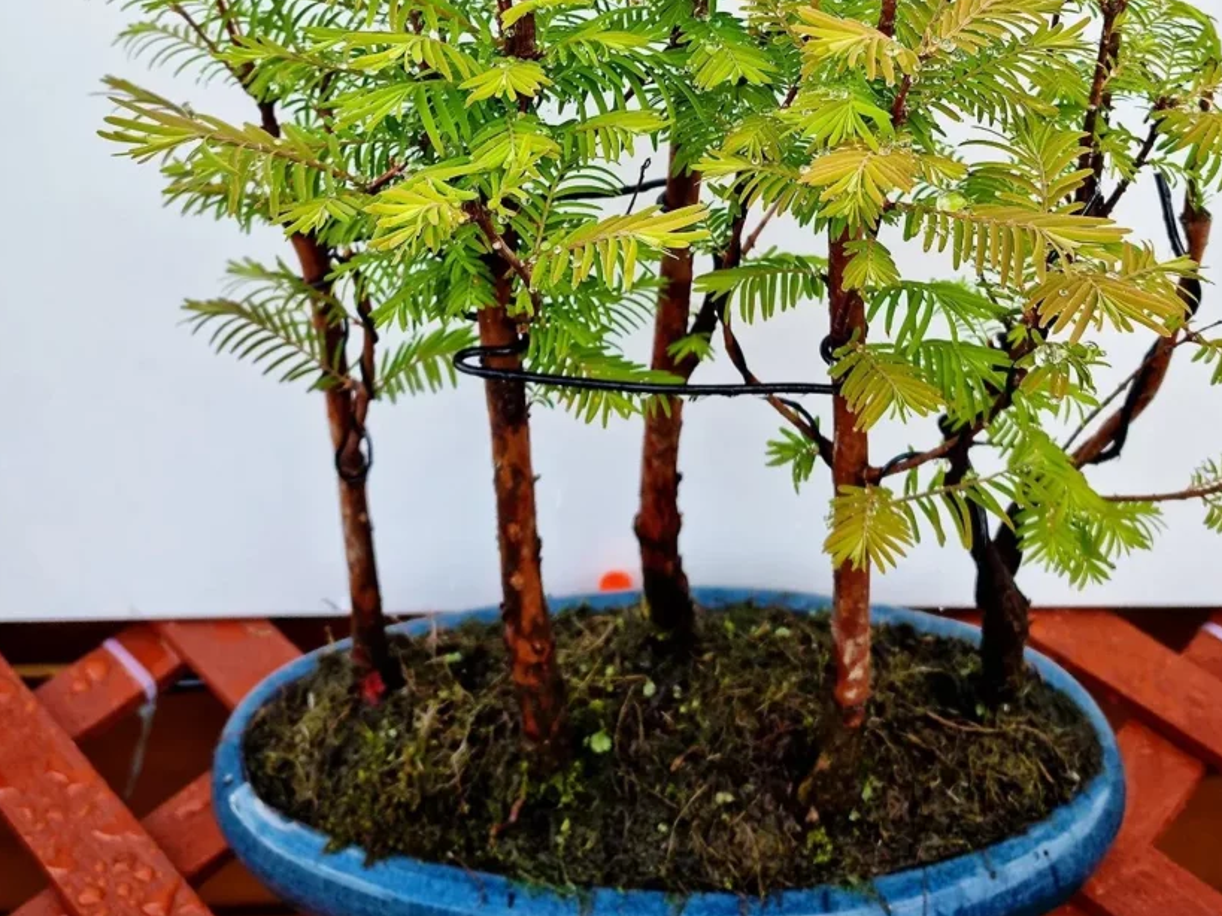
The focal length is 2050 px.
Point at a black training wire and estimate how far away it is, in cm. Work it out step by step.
Position in the image: (616, 382)
Opposite edges: (454, 364), (833, 394)
Apparent size = √((833 - 454)² + (394 - 364)²) = 380 px
True size ≈ 12.0 cm
Distance from the camera = focal length · true size / apparent size = 2050 · 12.0 / 380 = 64.7 cm
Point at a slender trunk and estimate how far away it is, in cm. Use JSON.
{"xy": [666, 342], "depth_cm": 75.3}
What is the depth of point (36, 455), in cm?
99.1
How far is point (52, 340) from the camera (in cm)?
97.7
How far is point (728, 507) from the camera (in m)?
0.998
